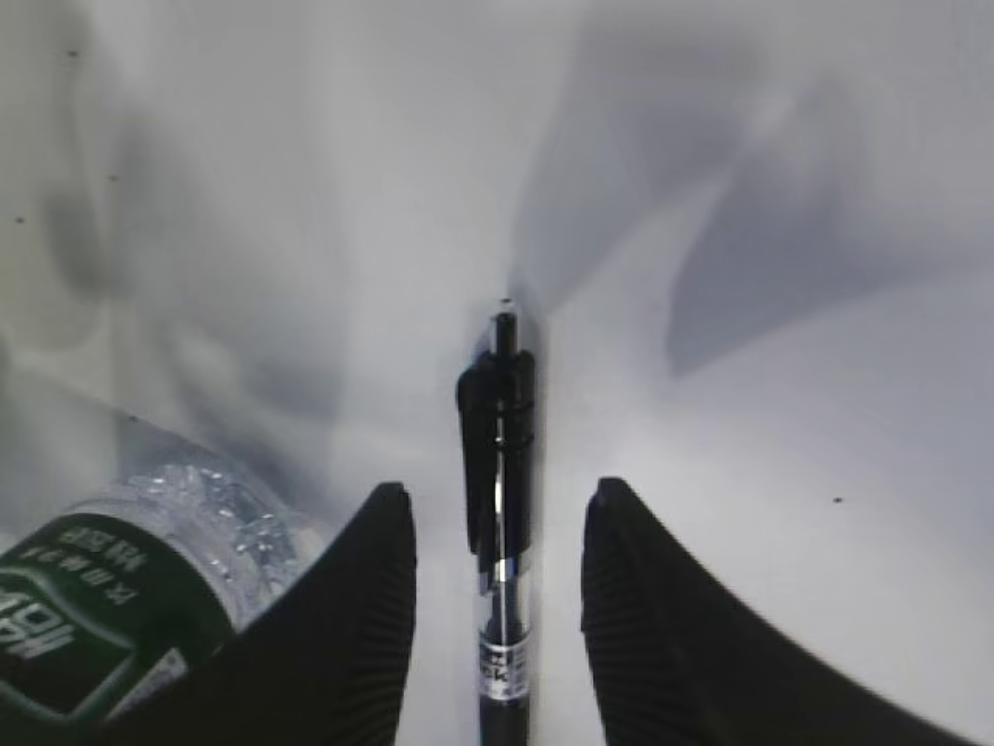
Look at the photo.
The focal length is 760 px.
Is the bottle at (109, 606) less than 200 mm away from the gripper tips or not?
yes
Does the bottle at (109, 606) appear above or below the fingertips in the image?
below
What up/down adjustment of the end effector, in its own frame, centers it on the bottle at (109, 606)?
down: 34 mm
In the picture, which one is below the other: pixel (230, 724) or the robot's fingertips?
pixel (230, 724)
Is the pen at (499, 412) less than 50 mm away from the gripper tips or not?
yes
